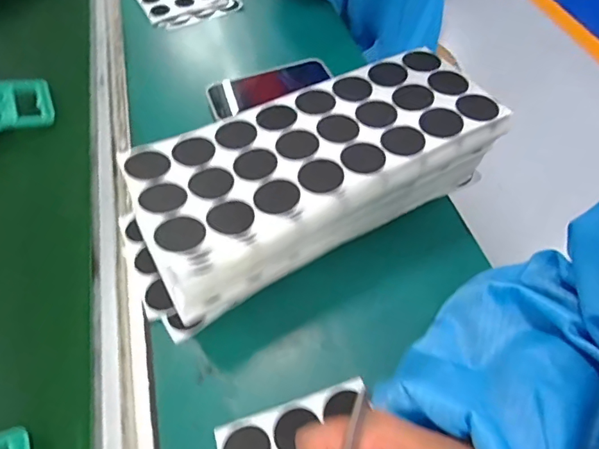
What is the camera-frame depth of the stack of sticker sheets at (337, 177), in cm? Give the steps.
Edges: (155, 266), (478, 86)
Actual size parallel to the image plane ≈ 32.7 cm
Size in the image = √((478 − 155)² + (266 − 86)²) = 370 px
Focal length ≈ 460 px
Distance from the camera = focal length × actual size / size in the image = 460 × 32.7 / 370 = 40.7 cm
